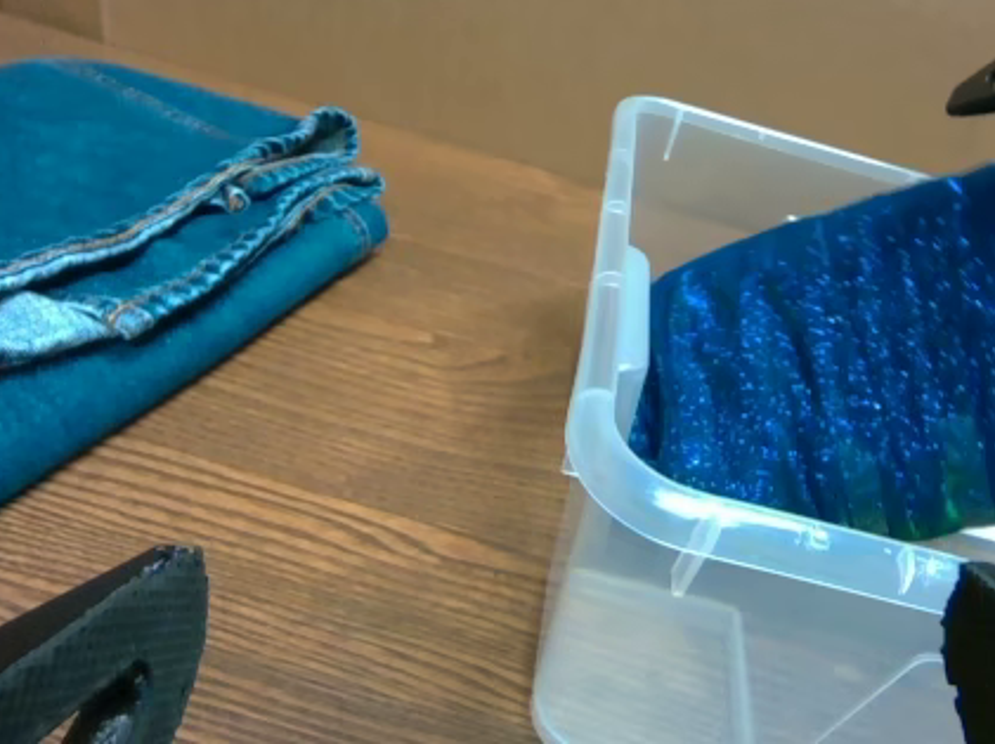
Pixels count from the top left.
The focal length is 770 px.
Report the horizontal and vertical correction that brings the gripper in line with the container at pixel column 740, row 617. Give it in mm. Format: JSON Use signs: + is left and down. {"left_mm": -40, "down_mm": 68}
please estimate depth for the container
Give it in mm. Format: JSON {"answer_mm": 179}
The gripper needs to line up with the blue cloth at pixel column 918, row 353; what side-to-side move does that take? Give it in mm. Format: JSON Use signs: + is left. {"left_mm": -121}
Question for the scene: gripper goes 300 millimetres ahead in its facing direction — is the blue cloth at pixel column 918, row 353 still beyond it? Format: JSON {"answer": false}
